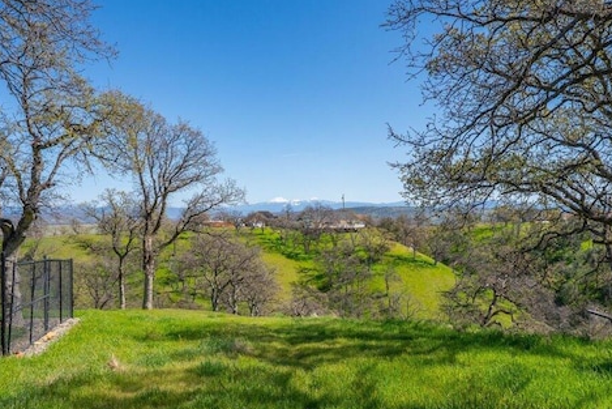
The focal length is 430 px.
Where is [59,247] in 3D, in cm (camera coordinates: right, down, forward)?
(-2224, 399, 4004)

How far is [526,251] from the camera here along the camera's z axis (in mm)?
11517

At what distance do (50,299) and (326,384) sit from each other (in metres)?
9.77

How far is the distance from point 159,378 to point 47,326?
730 cm

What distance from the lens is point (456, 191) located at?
8.05 metres

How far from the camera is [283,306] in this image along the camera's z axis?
47.8 m

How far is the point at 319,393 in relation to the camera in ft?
18.3

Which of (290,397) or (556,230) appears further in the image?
(556,230)

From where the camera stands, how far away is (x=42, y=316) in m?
12.6

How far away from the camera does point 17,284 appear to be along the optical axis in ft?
43.3

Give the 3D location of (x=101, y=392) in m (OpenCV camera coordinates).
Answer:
(-2.66, 2.46, 5.65)

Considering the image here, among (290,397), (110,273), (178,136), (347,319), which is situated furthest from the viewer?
(110,273)

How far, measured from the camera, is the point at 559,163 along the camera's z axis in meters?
9.71

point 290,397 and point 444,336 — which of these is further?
point 444,336

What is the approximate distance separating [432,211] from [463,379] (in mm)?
3465

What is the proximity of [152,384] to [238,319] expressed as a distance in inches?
398

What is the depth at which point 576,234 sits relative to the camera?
37.5 feet

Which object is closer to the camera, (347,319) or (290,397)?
(290,397)

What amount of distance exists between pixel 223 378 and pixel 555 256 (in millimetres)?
11549

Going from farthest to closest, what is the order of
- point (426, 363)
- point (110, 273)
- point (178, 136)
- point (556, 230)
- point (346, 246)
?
1. point (346, 246)
2. point (110, 273)
3. point (178, 136)
4. point (556, 230)
5. point (426, 363)

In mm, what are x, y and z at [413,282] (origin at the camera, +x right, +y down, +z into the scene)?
(16040, 11779, 63497)

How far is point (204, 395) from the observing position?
549 cm

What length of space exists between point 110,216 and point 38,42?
84.1ft
